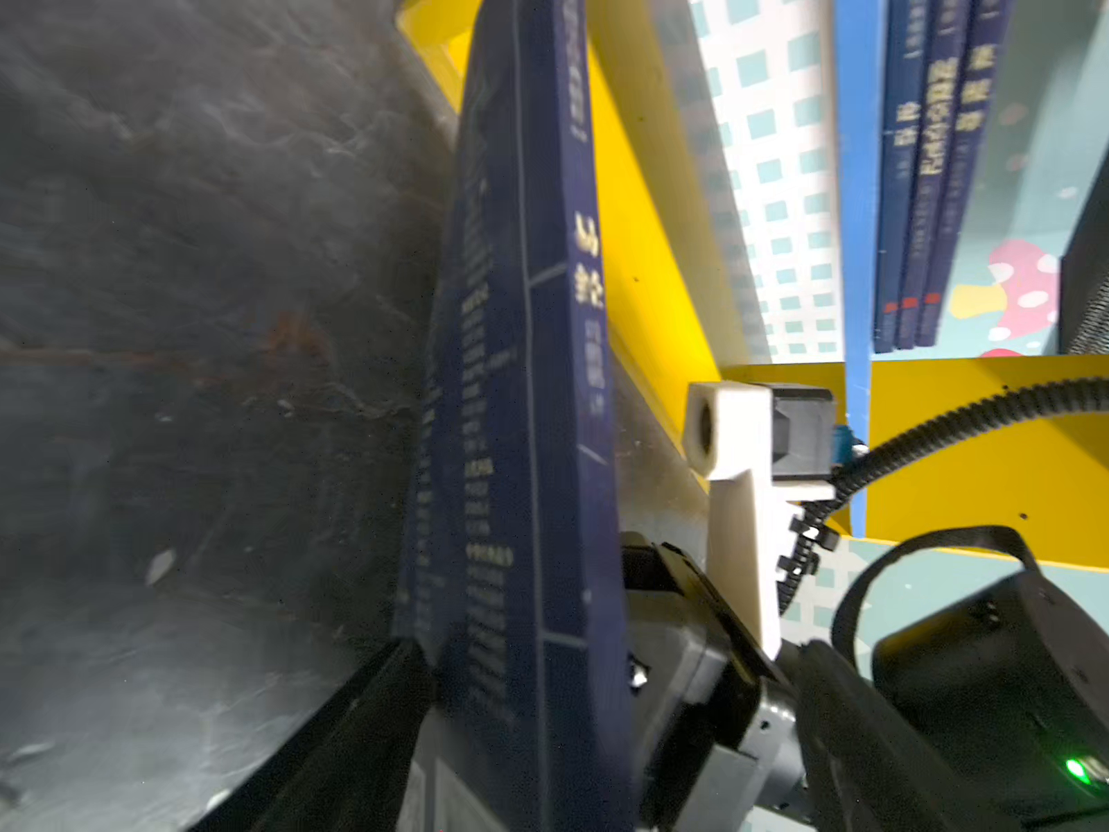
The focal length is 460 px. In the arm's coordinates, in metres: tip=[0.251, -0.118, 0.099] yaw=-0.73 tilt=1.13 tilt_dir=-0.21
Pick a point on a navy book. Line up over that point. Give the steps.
Navy book: at (905, 53)
Going straight down, the gripper lands at: (327, 588)
Gap right in the image ≈ 0.071 m
Gap up in the image ≈ 0.143 m
Image right, in the arm's axes = (cos(yaw), sin(yaw)) = (cos(-0.73), sin(-0.73)) = (0.745, -0.667)
Image up, in the arm's axes = (-sin(yaw), cos(yaw)) = (0.667, 0.745)
Move = gap right × image right + gap up × image up = 0.071 × (0.745, -0.667) + 0.143 × (0.667, 0.745) = (0.148, 0.059) m
Goal = tip + move = (0.251, -0.118) + (0.148, 0.059) = (0.399, -0.059) m
Length of the move = √(0.148² + 0.059²) = 0.159 m
Already lined up (within 0.02 m)? 0.159 ≥ 0.02, so no
